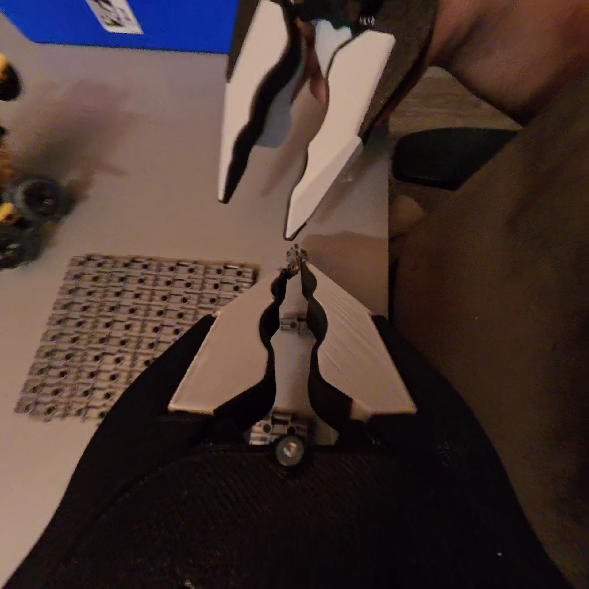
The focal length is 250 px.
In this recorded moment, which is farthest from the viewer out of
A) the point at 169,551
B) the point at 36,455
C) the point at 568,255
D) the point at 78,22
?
the point at 78,22

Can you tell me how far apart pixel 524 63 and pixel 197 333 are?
0.29m

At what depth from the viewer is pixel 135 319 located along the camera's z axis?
18.8cm

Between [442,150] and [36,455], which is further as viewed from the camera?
[442,150]

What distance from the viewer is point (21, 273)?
210 millimetres

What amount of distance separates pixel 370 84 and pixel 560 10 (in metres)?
0.17

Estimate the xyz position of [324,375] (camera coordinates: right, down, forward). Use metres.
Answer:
(0.009, 0.024, 0.072)

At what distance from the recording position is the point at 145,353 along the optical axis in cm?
18.0

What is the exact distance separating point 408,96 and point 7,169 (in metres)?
1.53

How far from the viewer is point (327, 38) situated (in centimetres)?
13.6

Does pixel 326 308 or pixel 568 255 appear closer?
pixel 326 308

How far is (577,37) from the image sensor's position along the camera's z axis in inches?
6.57

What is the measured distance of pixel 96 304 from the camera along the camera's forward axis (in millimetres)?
192

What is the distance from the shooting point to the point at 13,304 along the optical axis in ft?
0.67

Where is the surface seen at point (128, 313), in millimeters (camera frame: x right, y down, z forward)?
(-128, 14, 190)

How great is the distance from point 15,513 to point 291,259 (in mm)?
246

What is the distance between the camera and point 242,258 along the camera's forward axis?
8.03 inches

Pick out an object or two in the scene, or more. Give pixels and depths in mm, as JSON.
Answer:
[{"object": "blue box", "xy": [143, 25], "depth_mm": 253}]
